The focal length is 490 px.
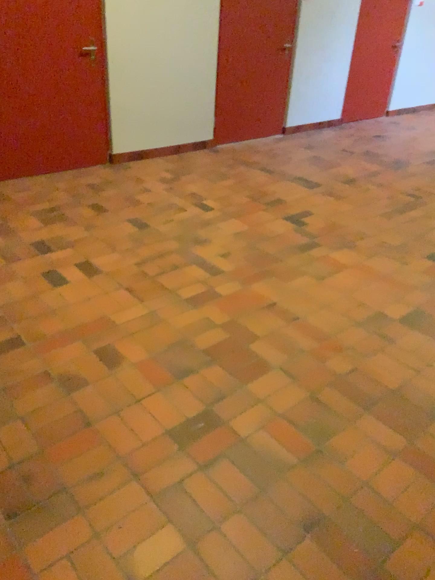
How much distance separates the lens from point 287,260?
10.4 feet

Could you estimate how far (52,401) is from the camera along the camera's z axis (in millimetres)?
1951

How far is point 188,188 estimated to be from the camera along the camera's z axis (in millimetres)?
4254

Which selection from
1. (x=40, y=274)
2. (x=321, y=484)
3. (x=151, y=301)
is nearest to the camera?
(x=321, y=484)

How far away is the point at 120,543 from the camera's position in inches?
57.6

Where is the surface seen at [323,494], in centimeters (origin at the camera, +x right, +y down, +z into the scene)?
(37, 72, 166)

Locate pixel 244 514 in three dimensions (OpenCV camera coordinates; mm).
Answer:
(91, 746, 1571)

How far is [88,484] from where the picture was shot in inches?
64.0

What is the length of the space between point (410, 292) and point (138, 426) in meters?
1.84

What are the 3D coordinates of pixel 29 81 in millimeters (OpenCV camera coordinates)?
(-1507, -1628, 3910)

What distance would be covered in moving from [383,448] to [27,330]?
1.67 meters

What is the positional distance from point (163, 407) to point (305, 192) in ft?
9.57

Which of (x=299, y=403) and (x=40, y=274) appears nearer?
(x=299, y=403)

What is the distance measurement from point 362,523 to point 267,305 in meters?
1.29

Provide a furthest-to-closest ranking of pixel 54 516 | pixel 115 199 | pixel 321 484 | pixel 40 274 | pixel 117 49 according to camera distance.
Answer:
pixel 117 49, pixel 115 199, pixel 40 274, pixel 321 484, pixel 54 516

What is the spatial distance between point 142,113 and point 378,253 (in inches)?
106

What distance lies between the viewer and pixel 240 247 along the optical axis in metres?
3.29

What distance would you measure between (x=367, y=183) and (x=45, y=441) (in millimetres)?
3838

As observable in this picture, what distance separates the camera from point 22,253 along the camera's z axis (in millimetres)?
3023

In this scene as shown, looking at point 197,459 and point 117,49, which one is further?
point 117,49

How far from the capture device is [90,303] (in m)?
2.59

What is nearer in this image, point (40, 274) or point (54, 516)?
point (54, 516)

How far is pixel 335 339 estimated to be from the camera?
2432 mm
